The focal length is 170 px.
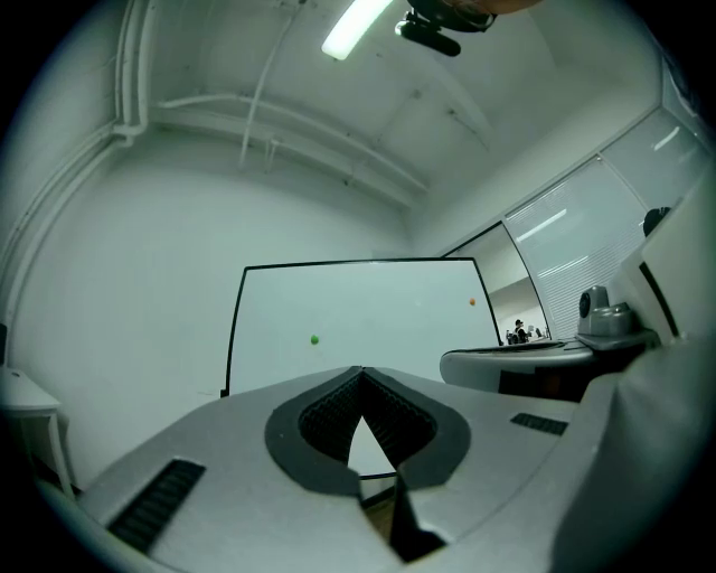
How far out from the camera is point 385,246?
2.183 m

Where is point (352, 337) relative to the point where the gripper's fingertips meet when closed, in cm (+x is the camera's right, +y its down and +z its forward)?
(-3.4, 15.3, 53.3)

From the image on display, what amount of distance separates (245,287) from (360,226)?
5.395 feet

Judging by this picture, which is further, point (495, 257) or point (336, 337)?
point (495, 257)

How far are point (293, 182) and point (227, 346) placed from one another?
1.839 meters

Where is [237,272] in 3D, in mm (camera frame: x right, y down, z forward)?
(-897, -91, 1084)

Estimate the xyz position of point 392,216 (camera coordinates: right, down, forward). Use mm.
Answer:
(536, -1132, 2653)

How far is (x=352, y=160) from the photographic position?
1.926 metres

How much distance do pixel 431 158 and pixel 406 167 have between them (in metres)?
0.400

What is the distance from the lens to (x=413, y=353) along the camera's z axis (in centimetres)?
61.7

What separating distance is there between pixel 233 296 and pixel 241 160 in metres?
1.452

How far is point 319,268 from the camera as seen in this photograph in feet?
2.583

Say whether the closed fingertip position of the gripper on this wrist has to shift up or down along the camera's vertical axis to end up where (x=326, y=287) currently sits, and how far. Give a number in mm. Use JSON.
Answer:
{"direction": "up", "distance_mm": 43}

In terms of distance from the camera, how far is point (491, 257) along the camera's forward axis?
5.189ft

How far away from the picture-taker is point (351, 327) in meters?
0.662

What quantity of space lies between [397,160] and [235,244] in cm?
236.0

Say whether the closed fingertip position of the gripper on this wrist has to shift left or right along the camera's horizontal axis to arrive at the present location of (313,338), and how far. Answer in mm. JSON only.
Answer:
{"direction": "left", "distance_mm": 189}

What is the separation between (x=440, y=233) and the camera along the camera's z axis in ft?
7.067

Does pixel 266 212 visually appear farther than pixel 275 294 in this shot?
Yes

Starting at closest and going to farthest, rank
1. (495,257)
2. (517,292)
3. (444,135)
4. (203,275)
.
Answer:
(203,275)
(517,292)
(495,257)
(444,135)

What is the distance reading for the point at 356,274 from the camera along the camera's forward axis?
77.5cm

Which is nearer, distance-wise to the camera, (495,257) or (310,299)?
(310,299)

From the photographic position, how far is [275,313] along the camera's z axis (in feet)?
2.227

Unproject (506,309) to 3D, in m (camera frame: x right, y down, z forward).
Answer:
(1.540, 0.260, 1.440)

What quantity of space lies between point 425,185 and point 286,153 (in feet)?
6.954

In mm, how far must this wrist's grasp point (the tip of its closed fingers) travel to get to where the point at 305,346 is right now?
586

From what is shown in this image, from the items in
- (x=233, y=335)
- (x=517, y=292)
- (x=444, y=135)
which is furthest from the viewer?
(x=444, y=135)
